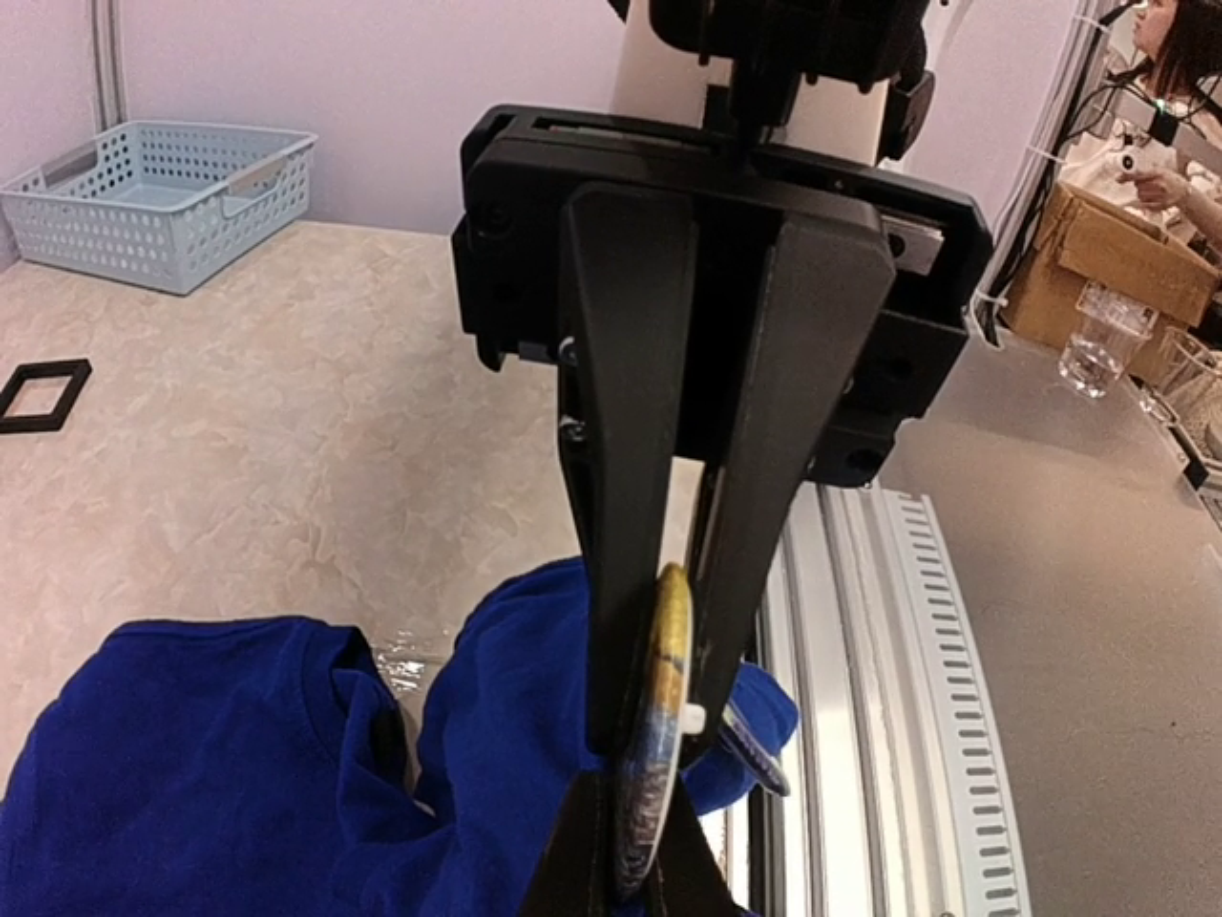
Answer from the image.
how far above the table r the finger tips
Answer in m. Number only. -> 0.169
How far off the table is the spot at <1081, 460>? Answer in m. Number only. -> 0.000
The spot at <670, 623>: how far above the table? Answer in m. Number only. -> 0.207
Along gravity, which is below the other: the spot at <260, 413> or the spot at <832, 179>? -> spot at <260, 413>
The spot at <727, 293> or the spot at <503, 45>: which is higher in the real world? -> spot at <727, 293>
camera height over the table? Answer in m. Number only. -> 0.269
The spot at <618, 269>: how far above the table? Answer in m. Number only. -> 0.227
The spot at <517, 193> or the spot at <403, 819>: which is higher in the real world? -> spot at <517, 193>
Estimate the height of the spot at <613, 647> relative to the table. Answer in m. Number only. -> 0.197
